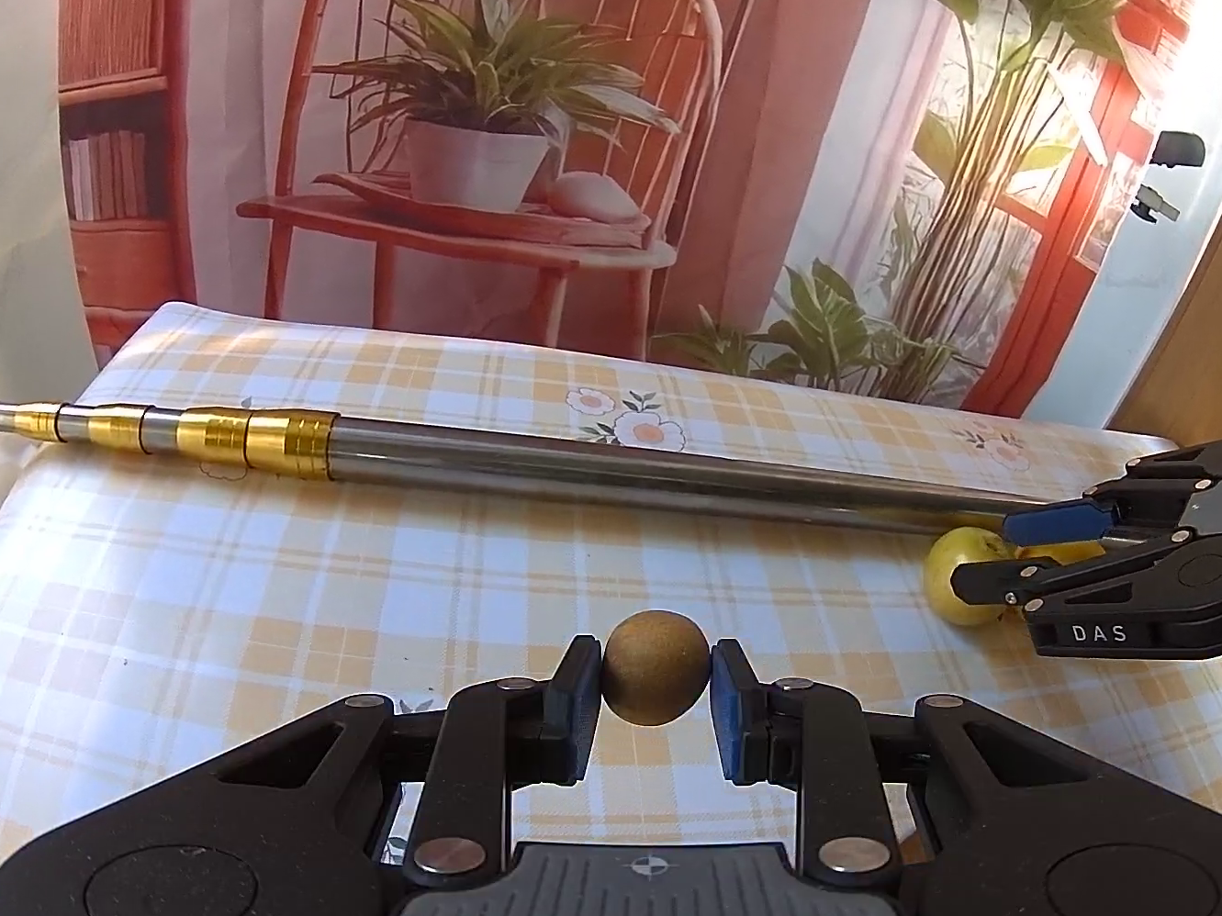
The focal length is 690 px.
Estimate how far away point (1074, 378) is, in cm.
74.4
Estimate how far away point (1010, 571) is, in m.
0.251
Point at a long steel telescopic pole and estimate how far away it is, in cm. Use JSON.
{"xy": [573, 467], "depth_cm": 28.8}
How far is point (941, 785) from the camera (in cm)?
7.5
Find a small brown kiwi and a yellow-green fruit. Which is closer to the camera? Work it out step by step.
Small brown kiwi: at (653, 669), depth ≈ 12.6 cm
Yellow-green fruit: at (941, 571), depth ≈ 28.6 cm
Comparison: 12.6 < 28.6
Answer: small brown kiwi
